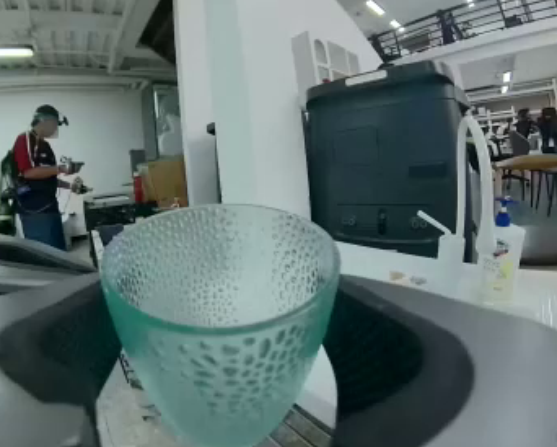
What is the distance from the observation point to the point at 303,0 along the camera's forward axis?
191.7 centimetres

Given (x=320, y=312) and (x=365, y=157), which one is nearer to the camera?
(x=320, y=312)

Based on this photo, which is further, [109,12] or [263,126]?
[109,12]

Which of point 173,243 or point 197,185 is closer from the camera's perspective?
point 173,243

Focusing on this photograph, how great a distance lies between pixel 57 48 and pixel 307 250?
4032mm

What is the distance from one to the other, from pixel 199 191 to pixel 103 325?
1.71 metres

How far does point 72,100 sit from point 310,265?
4.39m

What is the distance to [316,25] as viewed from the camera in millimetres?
2065

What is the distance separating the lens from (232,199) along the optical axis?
83.2 cm

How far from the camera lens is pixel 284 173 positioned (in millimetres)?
798

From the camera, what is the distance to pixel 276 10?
0.66m

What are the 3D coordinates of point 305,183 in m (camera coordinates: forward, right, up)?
(0.885, 0.098, 0.139)

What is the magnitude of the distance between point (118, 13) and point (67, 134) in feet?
6.79

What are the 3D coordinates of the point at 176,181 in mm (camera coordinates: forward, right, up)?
(1726, -759, 289)

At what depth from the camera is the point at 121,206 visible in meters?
1.47

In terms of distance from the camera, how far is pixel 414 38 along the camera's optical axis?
451.3 cm

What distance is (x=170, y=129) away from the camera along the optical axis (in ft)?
7.10

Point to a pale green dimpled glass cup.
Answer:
(219, 336)
